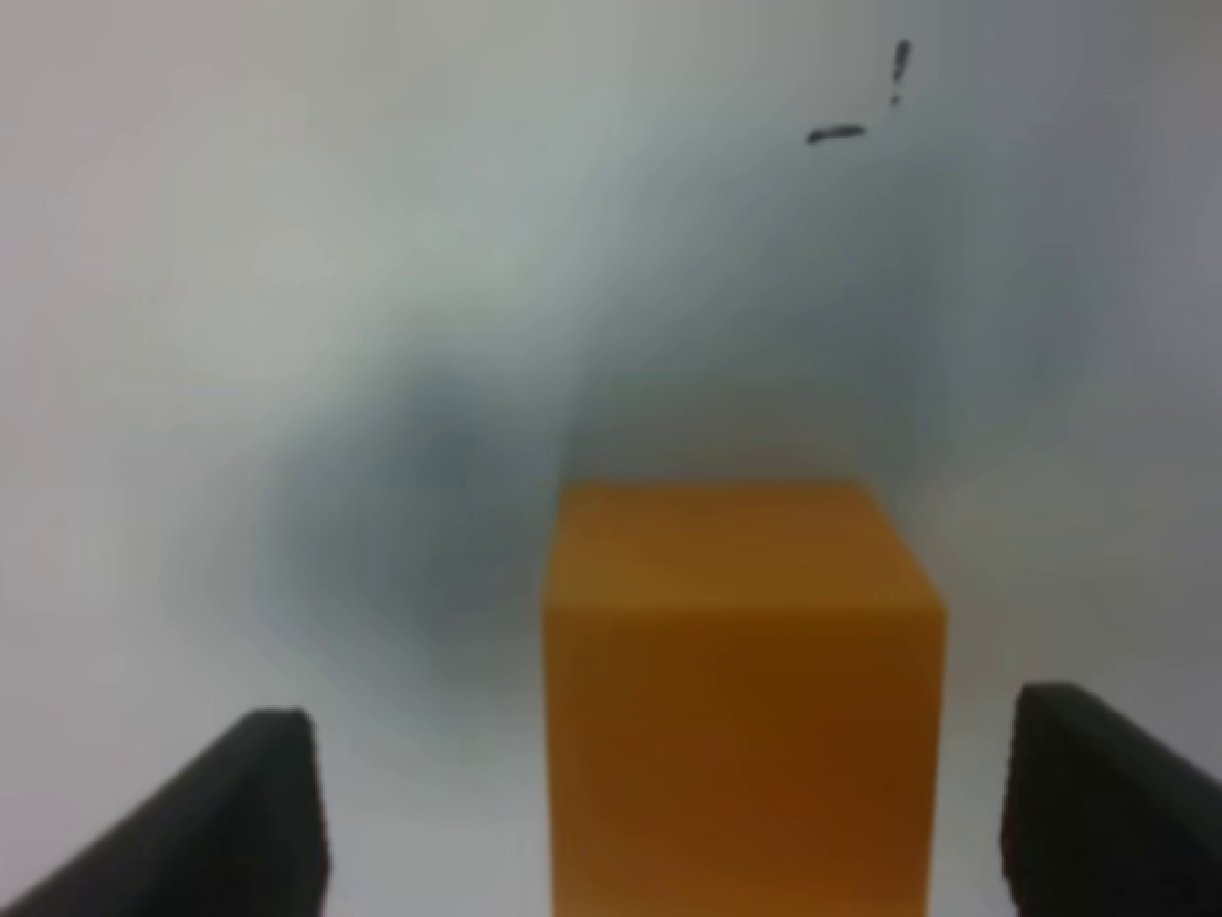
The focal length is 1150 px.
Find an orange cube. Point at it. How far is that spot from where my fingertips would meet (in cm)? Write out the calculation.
Where the fingertips would meet: pixel (651, 761), depth ≈ 12.0 cm
Orange cube: pixel (749, 635), depth ≈ 10.7 cm
Forward = object depth - fingertip depth = 10.7 - 12.0 = -1.3 cm
Right of the fingertips ≈ 0.9 cm
Down from the fingertips ≈ -1.5 cm
Total distance = sqrt(forward^2 + right^2 + down^2) = sqrt((-1.3)^2 + 0.9^2 + (-1.5)^2) = 2.2 cm
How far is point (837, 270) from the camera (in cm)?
14.0
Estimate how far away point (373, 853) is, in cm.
16.2
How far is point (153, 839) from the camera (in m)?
0.09
